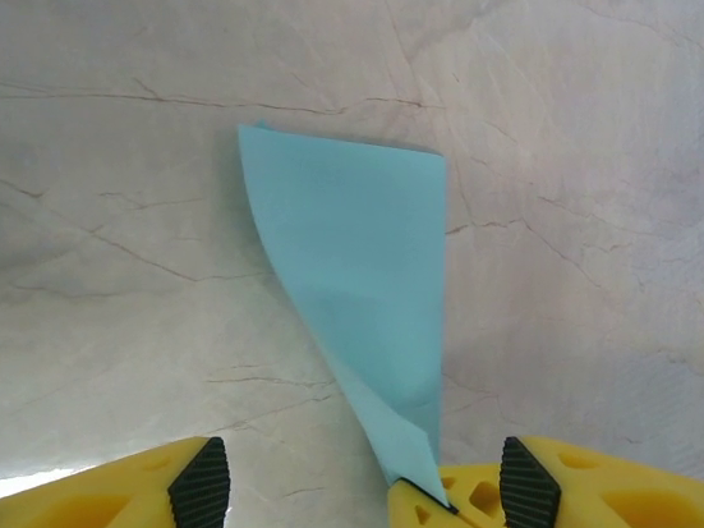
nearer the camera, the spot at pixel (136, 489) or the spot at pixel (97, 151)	The spot at pixel (136, 489)
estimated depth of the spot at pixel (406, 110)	19 cm
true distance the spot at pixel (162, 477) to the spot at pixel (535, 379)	23 cm
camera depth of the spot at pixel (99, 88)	13 cm
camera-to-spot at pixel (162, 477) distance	7 cm
